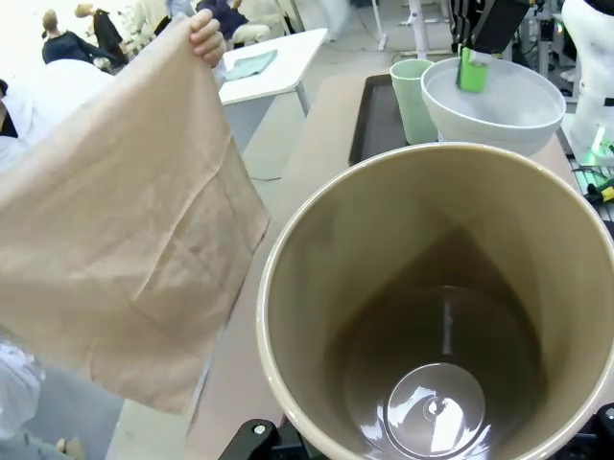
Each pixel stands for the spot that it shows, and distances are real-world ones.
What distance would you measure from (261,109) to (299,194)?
2.48m

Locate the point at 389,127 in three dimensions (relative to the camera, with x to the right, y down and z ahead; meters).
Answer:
(0.180, -0.232, 0.711)

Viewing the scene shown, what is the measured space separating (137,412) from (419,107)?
1.67 metres

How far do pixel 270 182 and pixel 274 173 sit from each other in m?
0.08

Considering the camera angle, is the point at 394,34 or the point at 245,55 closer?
the point at 245,55

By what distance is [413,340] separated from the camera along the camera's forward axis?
0.389 ft

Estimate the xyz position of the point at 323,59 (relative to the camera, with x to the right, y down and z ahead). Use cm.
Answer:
(18.3, -188.4, 340.0)

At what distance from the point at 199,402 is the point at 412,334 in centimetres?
43.1

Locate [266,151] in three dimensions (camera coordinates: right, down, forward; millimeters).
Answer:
(-297, -614, 2493)

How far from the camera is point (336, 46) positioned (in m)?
3.57

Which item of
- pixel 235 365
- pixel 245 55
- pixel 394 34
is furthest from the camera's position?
pixel 394 34

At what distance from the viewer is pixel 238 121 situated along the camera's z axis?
2.83 metres

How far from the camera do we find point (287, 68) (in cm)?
118.1

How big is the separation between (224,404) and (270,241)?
0.28 metres

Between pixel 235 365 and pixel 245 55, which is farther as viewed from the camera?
pixel 245 55

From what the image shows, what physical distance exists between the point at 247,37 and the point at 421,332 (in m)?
3.80

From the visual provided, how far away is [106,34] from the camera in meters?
3.43

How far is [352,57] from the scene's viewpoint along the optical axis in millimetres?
3234

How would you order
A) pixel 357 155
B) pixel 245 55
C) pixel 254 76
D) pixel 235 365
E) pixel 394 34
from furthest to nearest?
1. pixel 394 34
2. pixel 245 55
3. pixel 254 76
4. pixel 357 155
5. pixel 235 365

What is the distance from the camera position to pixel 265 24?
347.8 centimetres

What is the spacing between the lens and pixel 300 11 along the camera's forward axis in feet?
11.94

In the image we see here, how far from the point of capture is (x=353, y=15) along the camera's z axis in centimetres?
407.9
